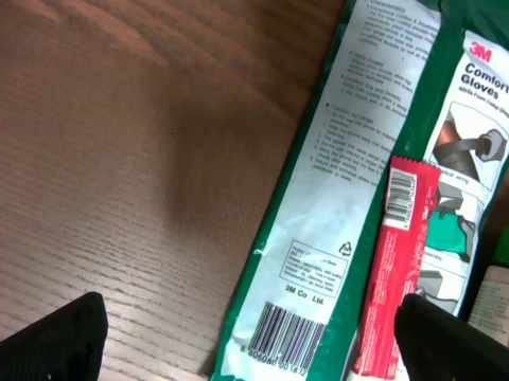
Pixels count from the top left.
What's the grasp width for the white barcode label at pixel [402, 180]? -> 1.5 cm.
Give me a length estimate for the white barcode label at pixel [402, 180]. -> 3.1 cm.
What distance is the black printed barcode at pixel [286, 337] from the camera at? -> 19.1 cm.
